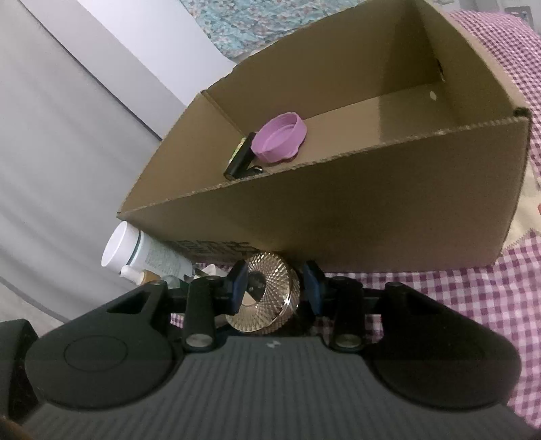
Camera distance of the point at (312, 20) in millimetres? 1033
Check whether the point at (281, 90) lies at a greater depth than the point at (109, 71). Nope
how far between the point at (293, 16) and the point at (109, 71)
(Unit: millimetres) 987
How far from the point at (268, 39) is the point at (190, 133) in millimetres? 1221
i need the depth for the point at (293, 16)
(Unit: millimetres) 1035
